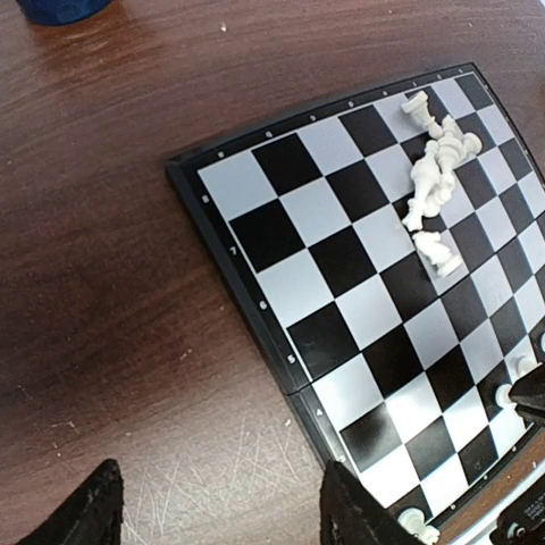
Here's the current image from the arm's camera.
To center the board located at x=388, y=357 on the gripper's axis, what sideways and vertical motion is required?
It's 93 millimetres right and 32 millimetres down.
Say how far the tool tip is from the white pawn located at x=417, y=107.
239 millimetres from the fingertips.
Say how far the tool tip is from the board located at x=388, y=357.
141 millimetres from the fingertips.
